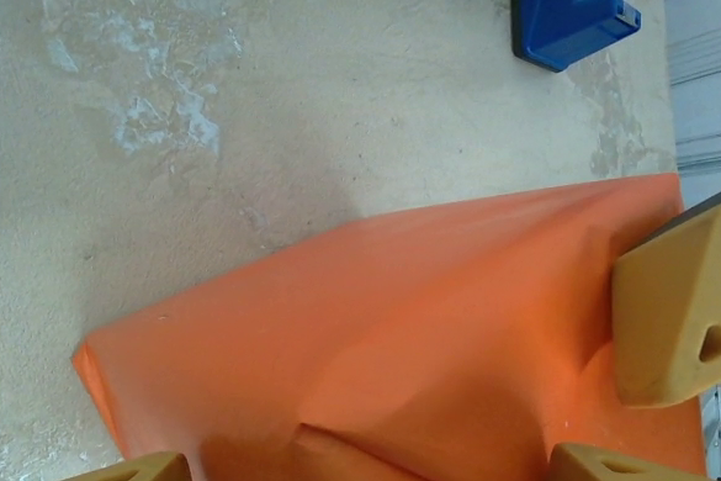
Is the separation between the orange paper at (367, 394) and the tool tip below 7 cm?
yes
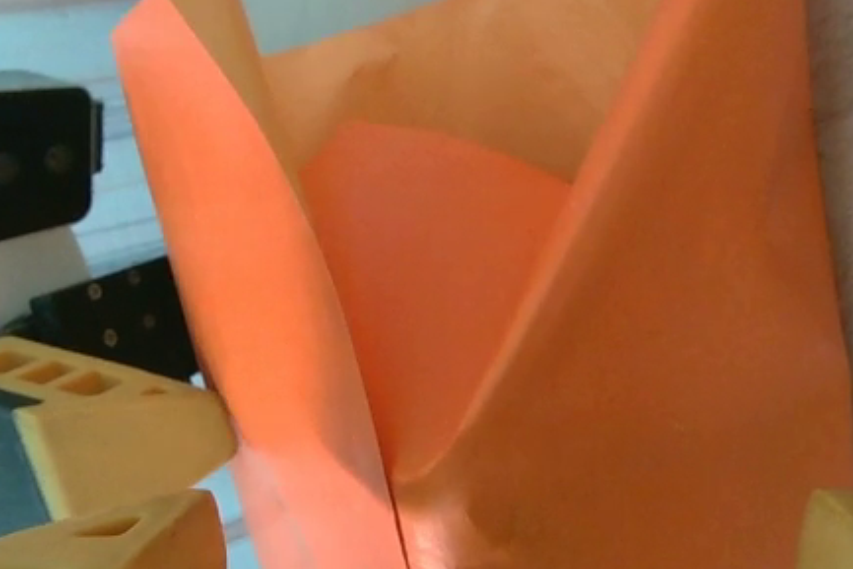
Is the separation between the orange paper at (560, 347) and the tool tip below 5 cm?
yes
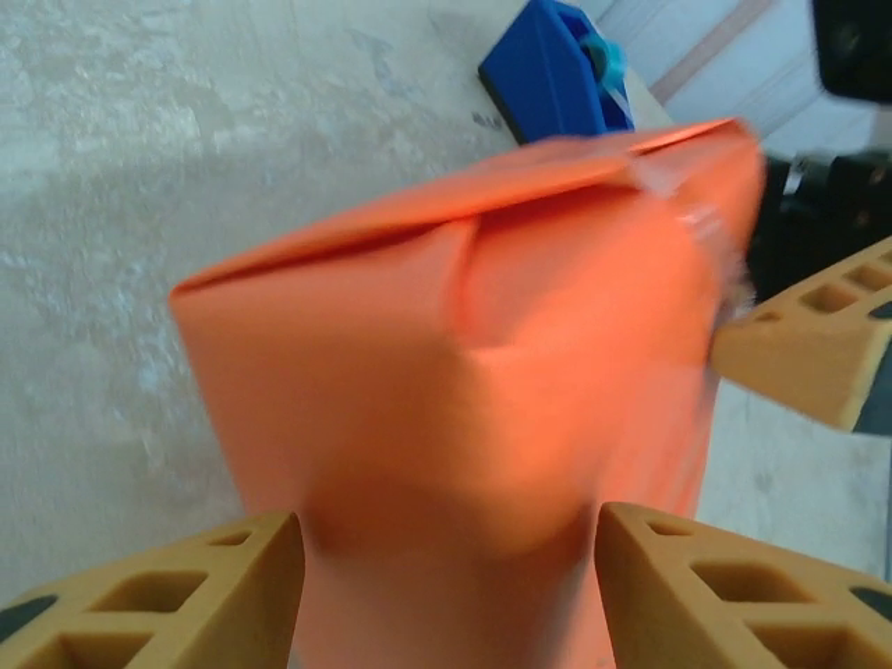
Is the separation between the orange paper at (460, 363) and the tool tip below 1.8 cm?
no
